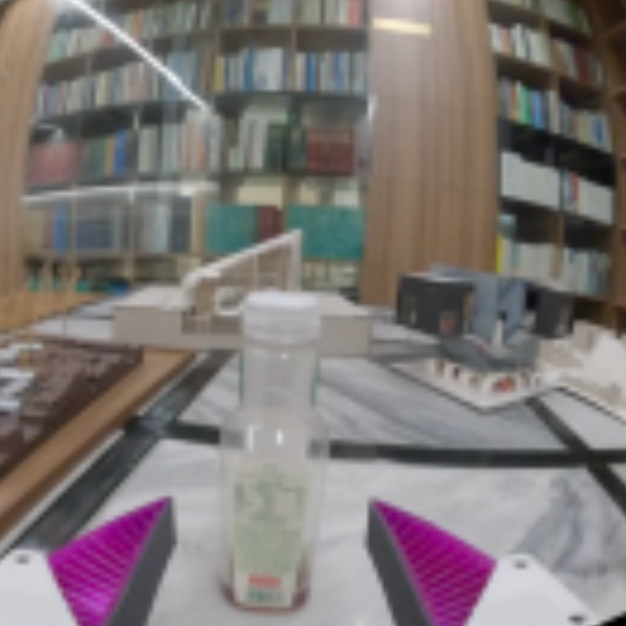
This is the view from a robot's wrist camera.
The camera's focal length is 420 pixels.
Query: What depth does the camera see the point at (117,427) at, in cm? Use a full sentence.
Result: Looking through the camera, the point at (117,427) is about 45.9 cm away.
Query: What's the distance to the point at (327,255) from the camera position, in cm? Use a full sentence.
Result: The point at (327,255) sits 229.6 cm from the camera.
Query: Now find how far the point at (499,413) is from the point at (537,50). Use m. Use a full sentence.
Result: A straight line from the point at (537,50) to the point at (499,413) would be 2.638 m long.
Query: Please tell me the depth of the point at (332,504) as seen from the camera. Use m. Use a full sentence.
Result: The depth of the point at (332,504) is 0.365 m.
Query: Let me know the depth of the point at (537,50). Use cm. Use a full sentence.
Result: The camera sees the point at (537,50) at a depth of 198.8 cm.
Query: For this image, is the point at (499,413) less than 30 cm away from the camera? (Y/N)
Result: N
